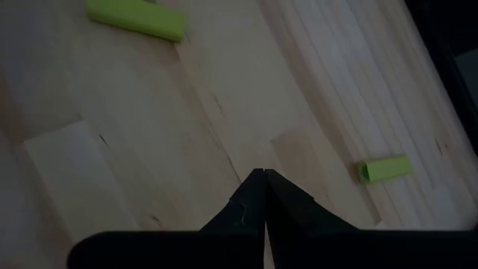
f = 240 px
How much is the width of the green block at pixel (376, 170)?
A: 4 cm B: 2 cm C: 5 cm
Answer:
B
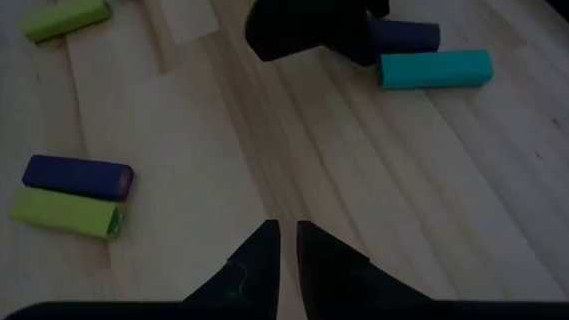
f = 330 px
How much is the width of the yellow-green block at pixel (80, 215)? A rough figure will do.
Answer:
2 cm
